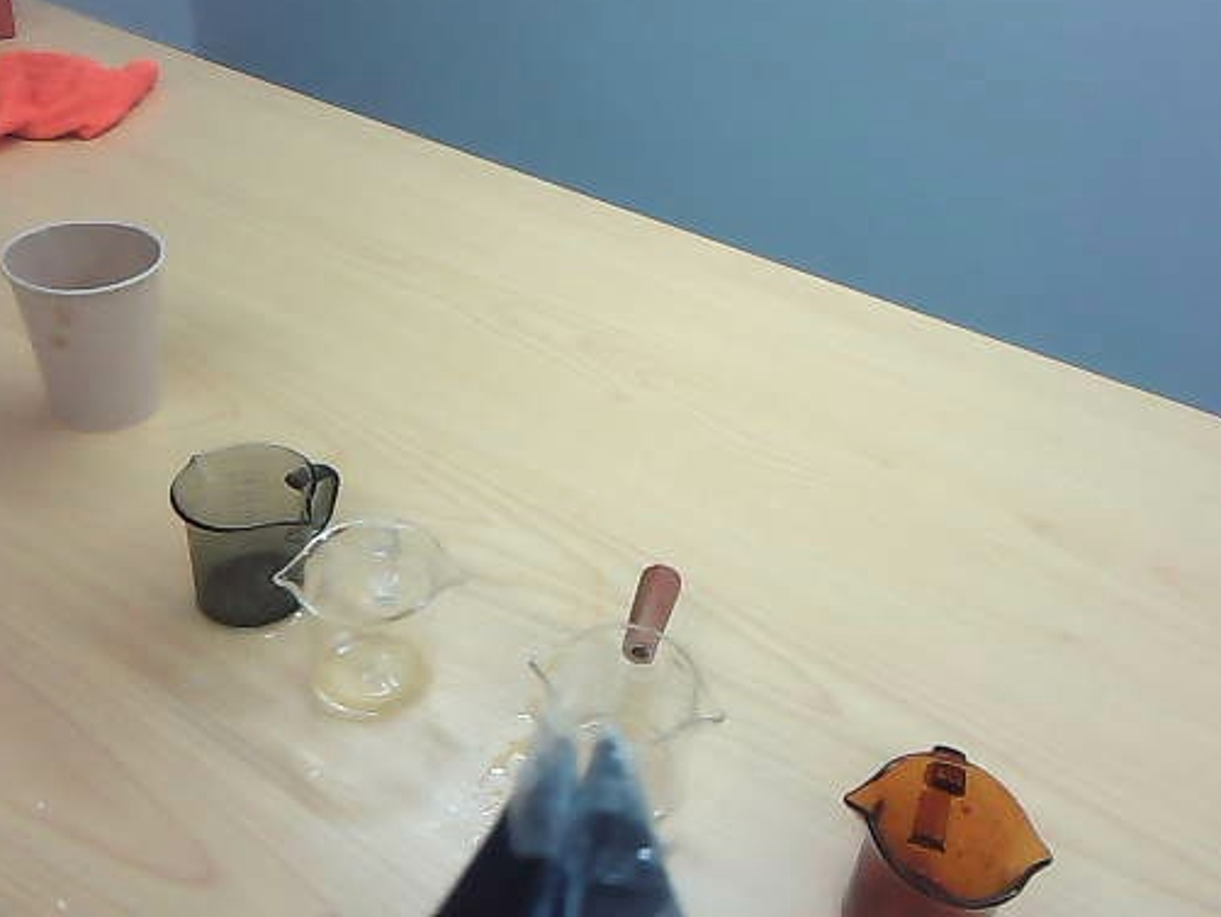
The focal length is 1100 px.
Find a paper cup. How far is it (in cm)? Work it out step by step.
Pixel: (86, 307)
Opposite edges: (81, 222), (81, 429)
Size in the image = 429 - 222 = 207 px
True size ≈ 11.0 cm
Depth = focal length * true size / size in the image = 1100 * 11.0 / 207 = 58.5 cm
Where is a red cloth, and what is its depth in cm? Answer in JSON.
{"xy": [32, 96], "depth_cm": 88.0}
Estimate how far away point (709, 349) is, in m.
0.747
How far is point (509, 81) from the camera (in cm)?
195.7
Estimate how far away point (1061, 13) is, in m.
1.543
